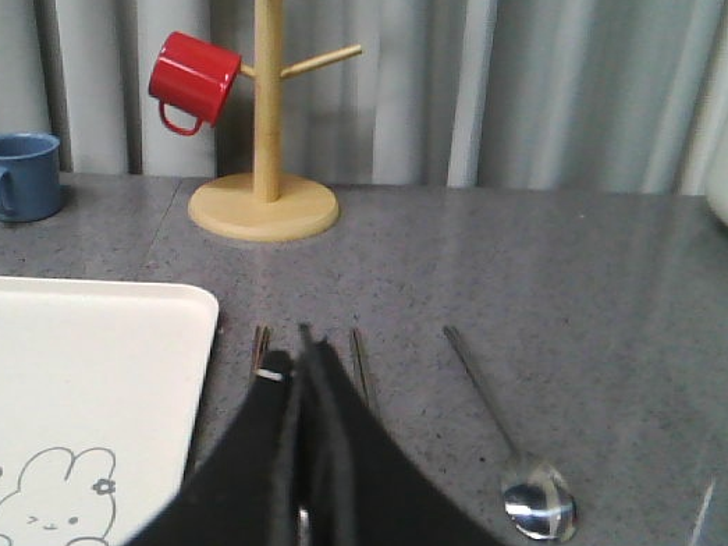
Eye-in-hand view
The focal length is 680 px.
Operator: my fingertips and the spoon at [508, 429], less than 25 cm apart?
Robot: Nope
